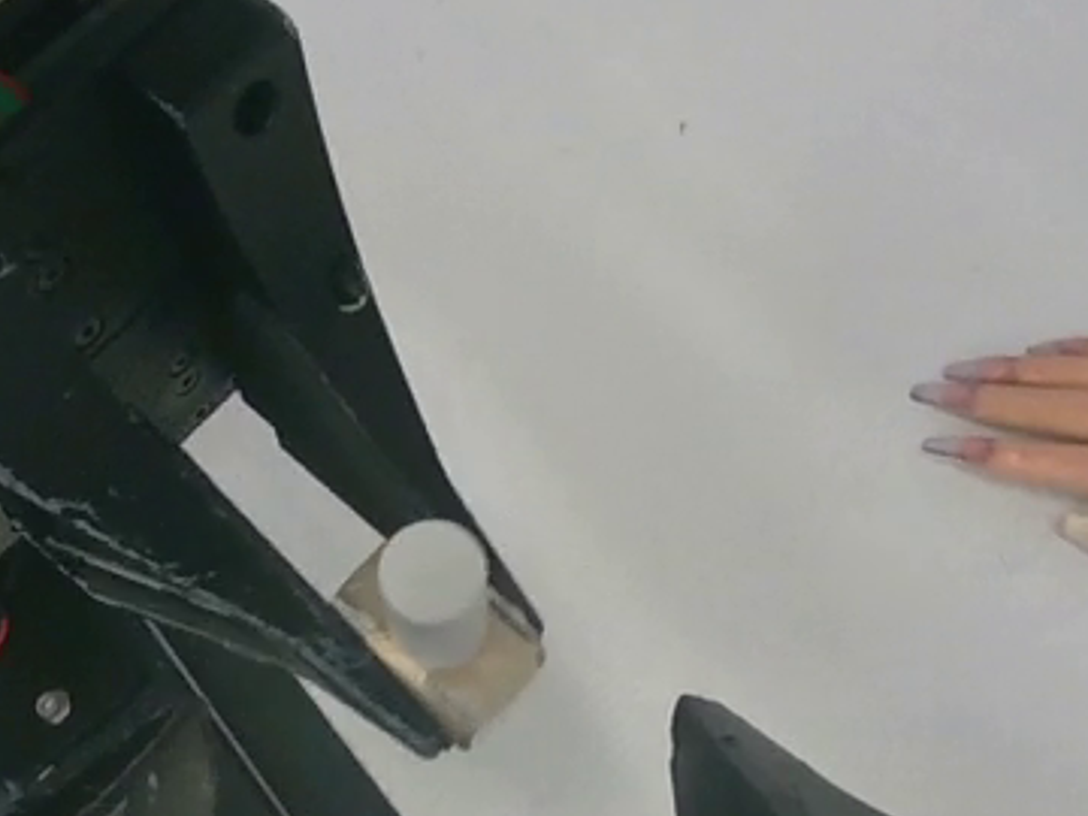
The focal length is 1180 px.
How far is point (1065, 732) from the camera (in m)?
0.399
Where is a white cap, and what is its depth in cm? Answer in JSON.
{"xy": [433, 572], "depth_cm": 16.8}
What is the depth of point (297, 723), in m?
0.463
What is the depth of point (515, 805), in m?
0.435
